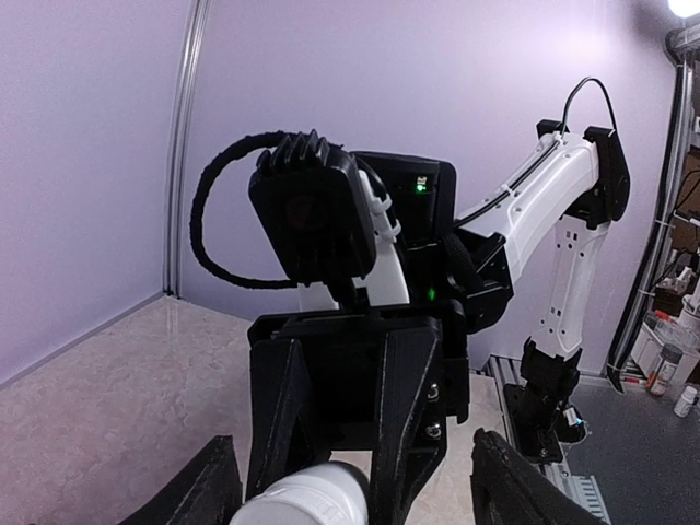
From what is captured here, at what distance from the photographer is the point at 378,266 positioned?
166 mm

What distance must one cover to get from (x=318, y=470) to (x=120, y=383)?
51.5 centimetres

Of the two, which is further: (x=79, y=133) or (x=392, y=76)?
(x=392, y=76)

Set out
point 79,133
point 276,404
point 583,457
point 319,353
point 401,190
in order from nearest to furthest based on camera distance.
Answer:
point 276,404 < point 319,353 < point 401,190 < point 583,457 < point 79,133

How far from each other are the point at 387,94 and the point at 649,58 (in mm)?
547

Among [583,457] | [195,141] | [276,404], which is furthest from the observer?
[195,141]

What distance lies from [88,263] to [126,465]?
39.2 centimetres

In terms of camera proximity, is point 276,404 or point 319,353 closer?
point 276,404

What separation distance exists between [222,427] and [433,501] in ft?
0.911

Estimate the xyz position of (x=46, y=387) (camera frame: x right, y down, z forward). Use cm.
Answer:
(-43.6, 17.8, 41.3)

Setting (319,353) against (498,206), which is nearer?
(319,353)

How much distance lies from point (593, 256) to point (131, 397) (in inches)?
25.03

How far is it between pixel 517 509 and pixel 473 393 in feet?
2.005

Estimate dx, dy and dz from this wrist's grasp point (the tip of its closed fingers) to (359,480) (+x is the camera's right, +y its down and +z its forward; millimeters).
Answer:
(1, 13, 7)

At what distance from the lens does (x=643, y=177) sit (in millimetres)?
596

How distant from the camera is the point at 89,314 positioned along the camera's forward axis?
0.598 m

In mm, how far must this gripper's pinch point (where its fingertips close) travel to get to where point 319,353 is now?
65

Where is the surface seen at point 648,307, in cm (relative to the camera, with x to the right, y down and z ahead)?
(61.5, 9.3, 63.4)

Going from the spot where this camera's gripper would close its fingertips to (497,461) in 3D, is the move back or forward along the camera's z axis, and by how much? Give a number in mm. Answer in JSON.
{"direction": "back", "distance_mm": 18}

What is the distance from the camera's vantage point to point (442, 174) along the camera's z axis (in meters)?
0.230

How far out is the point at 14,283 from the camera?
42.2 centimetres

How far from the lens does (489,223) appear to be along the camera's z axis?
0.286m

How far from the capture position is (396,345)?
139 mm

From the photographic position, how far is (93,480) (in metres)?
0.308

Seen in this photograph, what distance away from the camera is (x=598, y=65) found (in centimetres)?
56.0

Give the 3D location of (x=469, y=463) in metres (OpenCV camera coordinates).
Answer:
(0.158, 0.266, 0.451)

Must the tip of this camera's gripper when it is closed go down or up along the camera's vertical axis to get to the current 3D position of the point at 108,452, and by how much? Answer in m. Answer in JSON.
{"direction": "down", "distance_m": 0.171}
